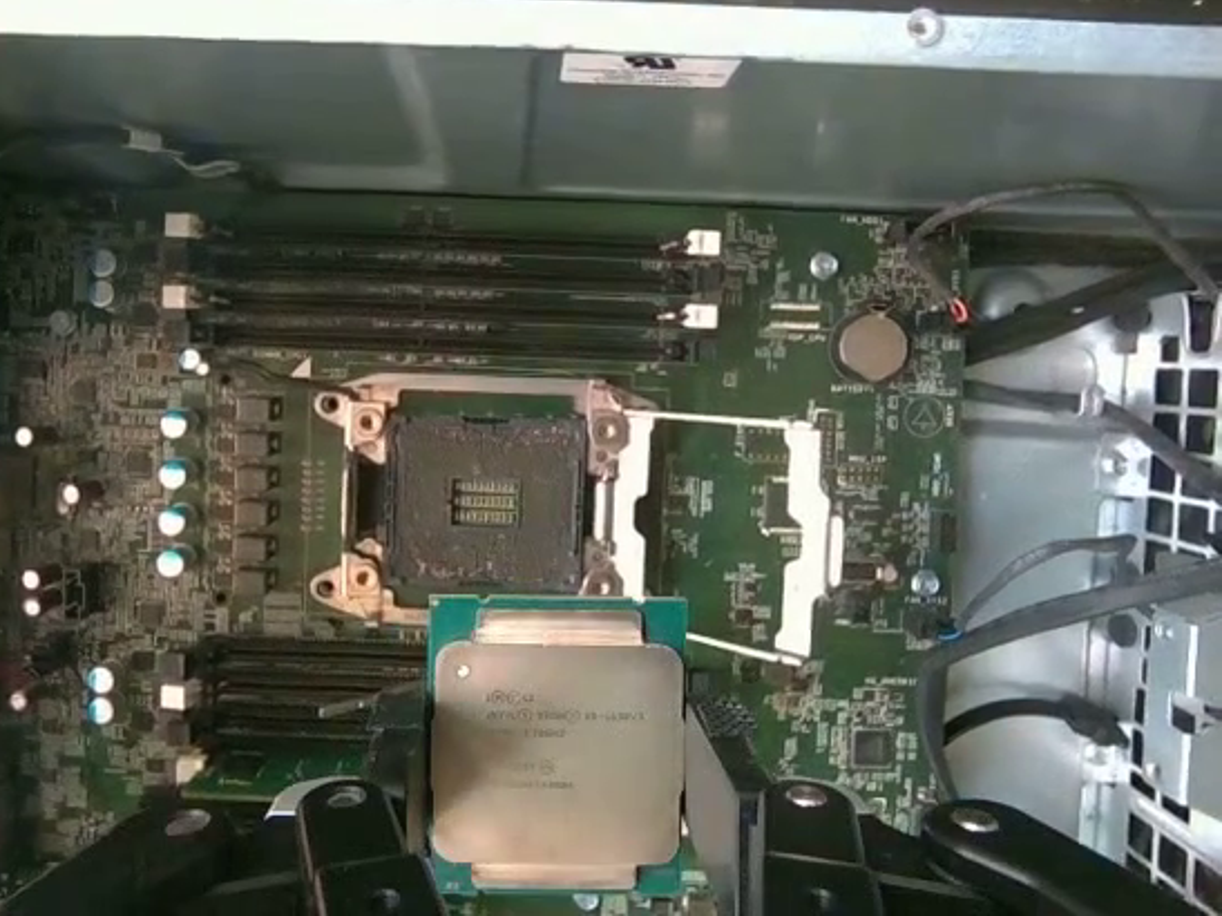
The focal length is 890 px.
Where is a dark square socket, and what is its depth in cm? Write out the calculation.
Pixel: (481, 501)
Edges: (387, 502), (584, 505)
Apparent span = √((584 - 387)² + (505 - 502)²) = 197 px
Physical span ≈ 5.9 cm
Distance from the camera = focal length · physical span / apparent span = 890 · 5.9 / 197 = 26.7 cm
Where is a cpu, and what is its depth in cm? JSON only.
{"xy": [557, 749], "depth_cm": 14.5}
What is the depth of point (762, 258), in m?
0.267
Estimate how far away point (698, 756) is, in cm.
13.5
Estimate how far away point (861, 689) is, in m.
0.270
